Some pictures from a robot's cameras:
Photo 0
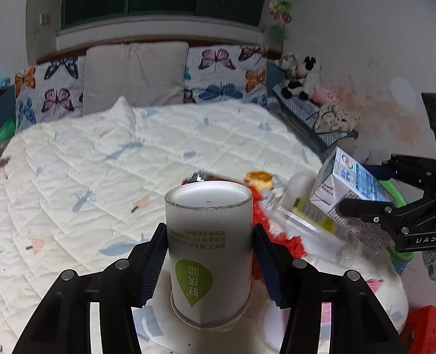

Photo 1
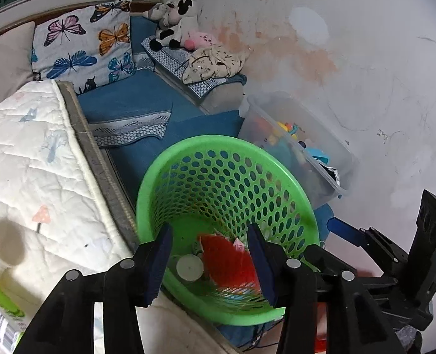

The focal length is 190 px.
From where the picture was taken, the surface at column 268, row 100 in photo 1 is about 28 in away.
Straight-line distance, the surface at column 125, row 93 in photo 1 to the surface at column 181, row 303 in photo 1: 37 in.
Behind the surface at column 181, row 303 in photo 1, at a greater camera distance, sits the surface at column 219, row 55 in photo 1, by 25 in.
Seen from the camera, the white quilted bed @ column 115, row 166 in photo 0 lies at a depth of 12 in.
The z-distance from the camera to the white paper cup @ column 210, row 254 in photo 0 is 4 in.
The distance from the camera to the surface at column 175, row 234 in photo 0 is 4 in.
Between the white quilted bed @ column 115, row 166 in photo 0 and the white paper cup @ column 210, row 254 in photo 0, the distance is 11 in.
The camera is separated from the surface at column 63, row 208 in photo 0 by 9 in.
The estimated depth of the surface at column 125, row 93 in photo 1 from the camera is 32 in.
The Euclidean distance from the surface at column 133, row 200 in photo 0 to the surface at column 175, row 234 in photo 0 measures 7 in.
